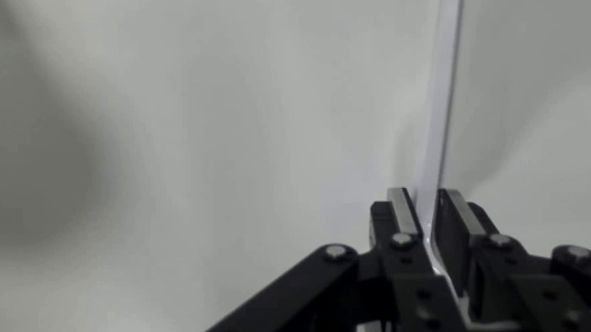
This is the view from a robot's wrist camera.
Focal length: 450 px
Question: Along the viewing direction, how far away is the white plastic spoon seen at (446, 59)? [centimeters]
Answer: 15.4 centimeters

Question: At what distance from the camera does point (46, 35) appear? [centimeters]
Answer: 16.0 centimeters

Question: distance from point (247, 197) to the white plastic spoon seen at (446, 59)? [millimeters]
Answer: 88 millimeters

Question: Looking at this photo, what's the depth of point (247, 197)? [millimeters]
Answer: 174 millimeters

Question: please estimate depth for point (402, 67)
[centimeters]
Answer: 15.6 centimeters

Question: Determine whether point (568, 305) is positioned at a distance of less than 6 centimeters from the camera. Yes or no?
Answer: no

